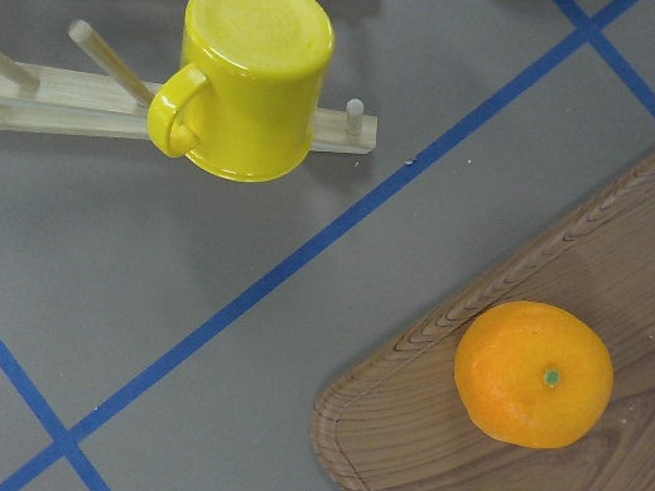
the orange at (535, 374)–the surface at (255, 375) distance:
156 millimeters
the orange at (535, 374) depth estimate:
275 millimeters
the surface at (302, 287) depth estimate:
348 millimeters
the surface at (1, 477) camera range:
338 millimeters
